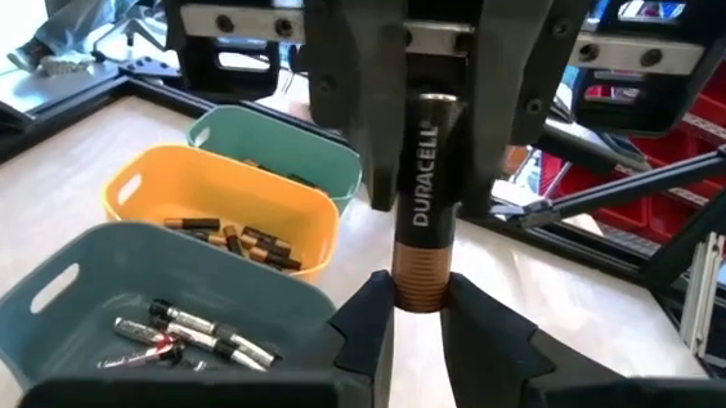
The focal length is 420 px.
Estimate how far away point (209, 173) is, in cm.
34.5
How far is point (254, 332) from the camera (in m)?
0.281
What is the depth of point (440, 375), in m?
0.323
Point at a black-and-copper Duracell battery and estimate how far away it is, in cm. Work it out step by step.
Position in the image: (428, 174)
Edge pixels: (418, 312), (434, 94)
Size in the image = sqrt((434 - 418)^2 + (312 - 94)^2) = 219 px
Physical size: about 4.9 cm
Depth = focal length * physical size / size in the image = 420 * 4.9 / 219 = 9.4 cm
